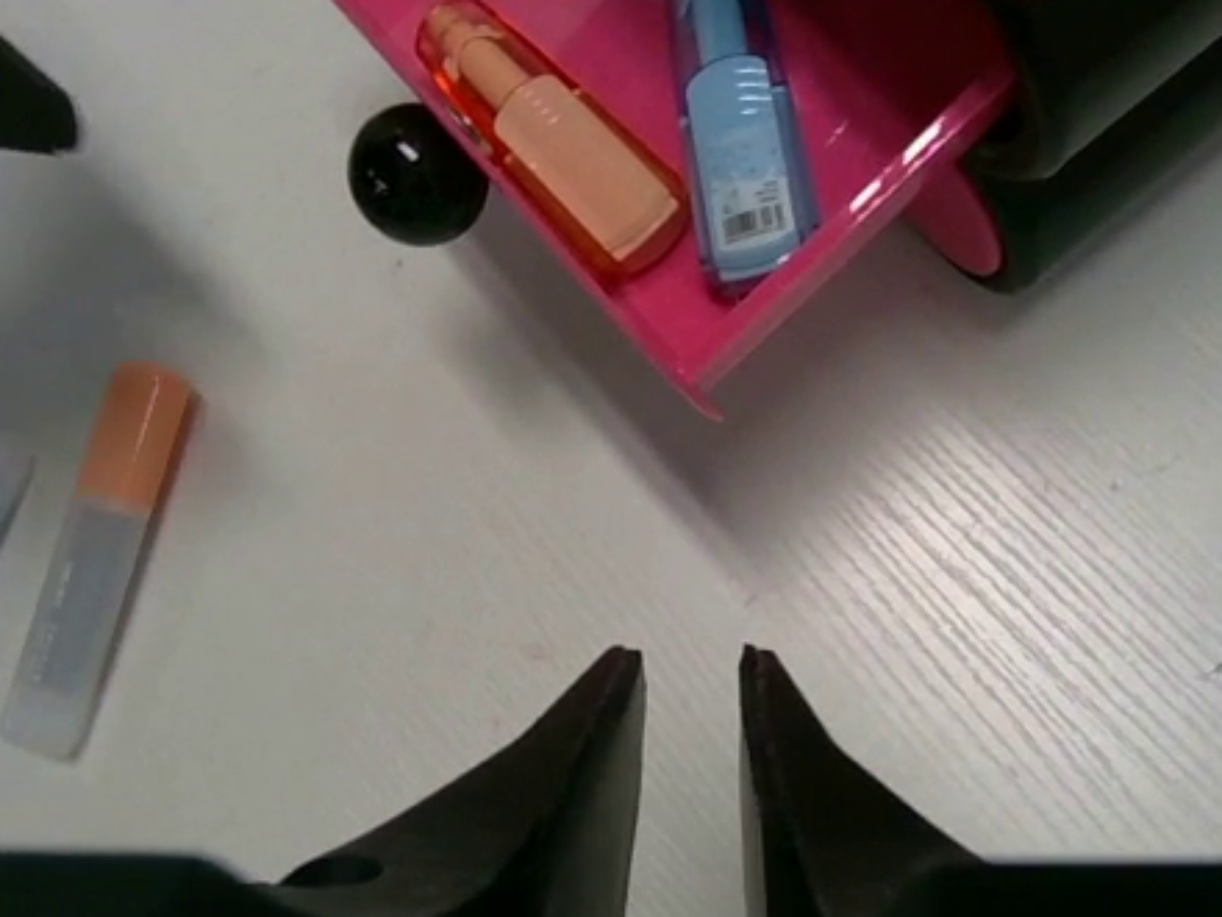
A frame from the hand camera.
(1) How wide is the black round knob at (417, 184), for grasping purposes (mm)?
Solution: 30 mm
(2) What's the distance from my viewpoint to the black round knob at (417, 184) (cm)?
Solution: 23.9 cm
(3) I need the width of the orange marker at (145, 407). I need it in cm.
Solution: 2.4 cm
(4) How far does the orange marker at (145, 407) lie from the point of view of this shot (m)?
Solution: 0.323 m
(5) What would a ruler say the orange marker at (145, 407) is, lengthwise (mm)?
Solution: 120 mm
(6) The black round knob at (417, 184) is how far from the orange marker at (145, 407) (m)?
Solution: 0.141 m
